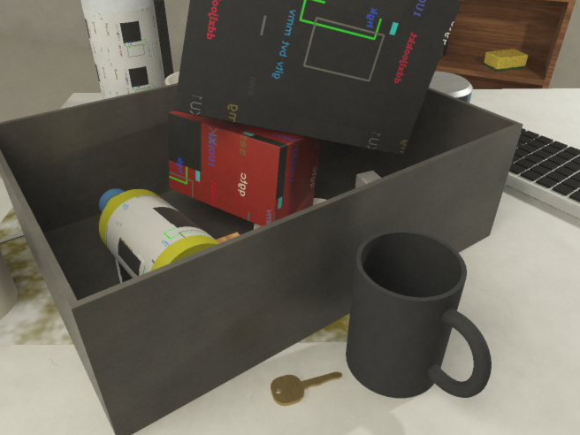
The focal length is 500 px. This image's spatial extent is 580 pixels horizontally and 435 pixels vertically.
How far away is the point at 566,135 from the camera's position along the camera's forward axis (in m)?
0.685

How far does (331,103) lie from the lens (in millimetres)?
416

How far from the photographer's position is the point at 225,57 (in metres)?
0.385

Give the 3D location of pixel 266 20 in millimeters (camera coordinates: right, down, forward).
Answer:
(-18, -148, 376)

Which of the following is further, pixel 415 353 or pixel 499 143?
pixel 499 143

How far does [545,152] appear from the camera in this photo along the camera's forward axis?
60.9 centimetres

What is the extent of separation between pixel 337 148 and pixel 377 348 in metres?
0.364

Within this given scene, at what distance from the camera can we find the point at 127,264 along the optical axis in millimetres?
372

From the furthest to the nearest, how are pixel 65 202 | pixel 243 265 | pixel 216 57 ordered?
pixel 65 202 > pixel 216 57 > pixel 243 265

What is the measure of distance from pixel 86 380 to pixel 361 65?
1.043 feet

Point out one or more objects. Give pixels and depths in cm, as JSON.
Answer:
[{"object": "key", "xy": [296, 387], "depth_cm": 34.9}, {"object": "box", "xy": [241, 167], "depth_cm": 43.4}, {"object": "mug", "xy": [408, 326], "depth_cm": 30.4}]

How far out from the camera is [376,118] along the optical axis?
1.405 feet

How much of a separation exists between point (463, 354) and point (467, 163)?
152mm

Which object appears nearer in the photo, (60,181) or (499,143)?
(499,143)

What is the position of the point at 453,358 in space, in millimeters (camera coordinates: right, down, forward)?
(123, 106, 374)

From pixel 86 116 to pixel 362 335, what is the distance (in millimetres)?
322

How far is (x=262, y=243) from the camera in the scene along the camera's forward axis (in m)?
0.307

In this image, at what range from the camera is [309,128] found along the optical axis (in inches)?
16.68
